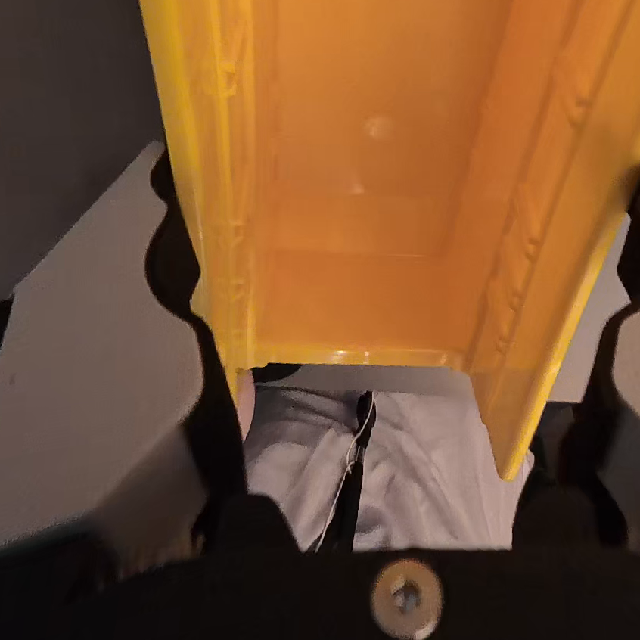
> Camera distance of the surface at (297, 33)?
0.207 m, roughly.
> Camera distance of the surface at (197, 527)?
0.086 m, roughly.
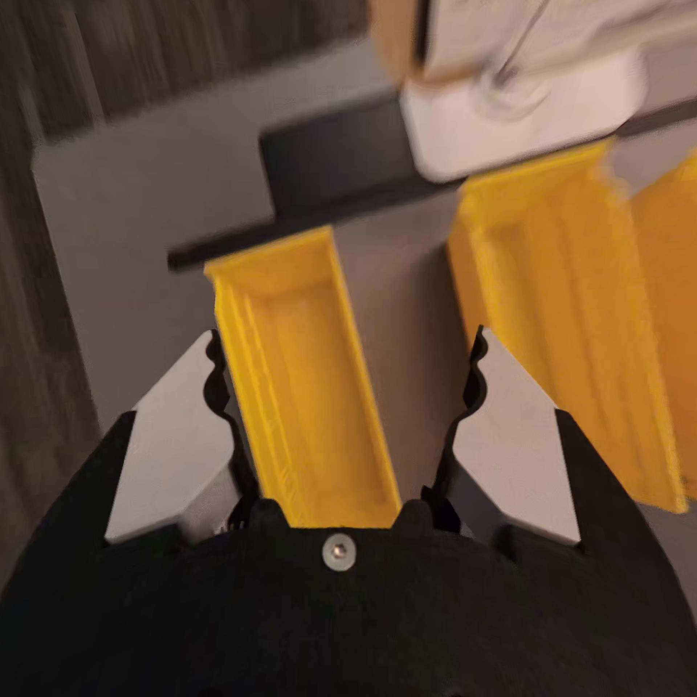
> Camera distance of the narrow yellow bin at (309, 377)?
0.336 m, roughly.
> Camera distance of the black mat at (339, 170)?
0.326 m, roughly.
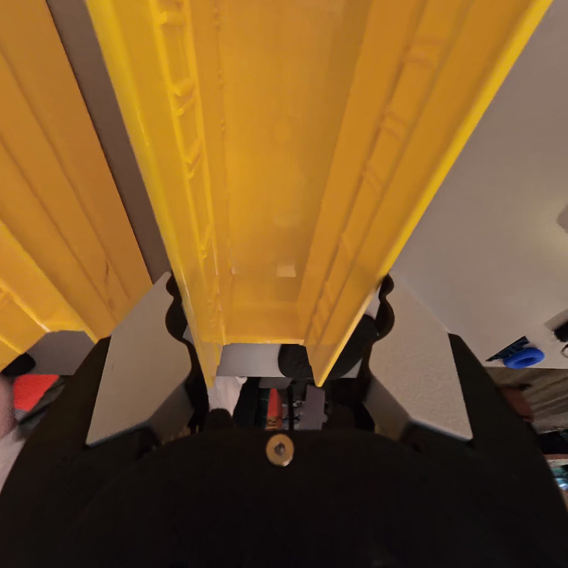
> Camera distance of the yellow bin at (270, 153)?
0.162 m, roughly.
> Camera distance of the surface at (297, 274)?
0.240 m, roughly.
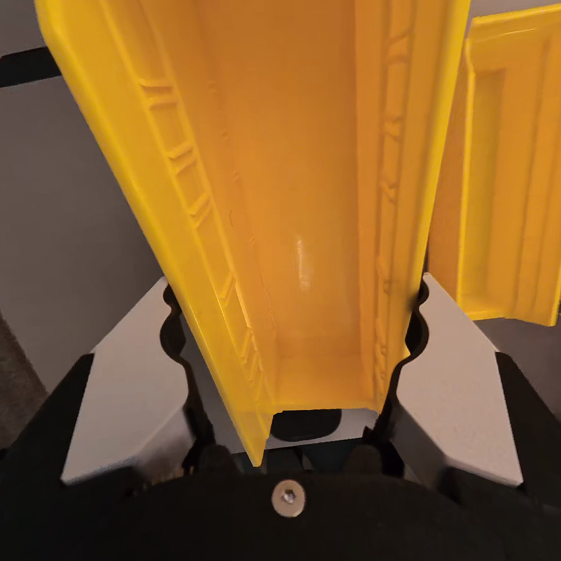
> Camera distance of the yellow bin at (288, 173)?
0.200 m, roughly.
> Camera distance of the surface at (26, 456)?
0.062 m, roughly.
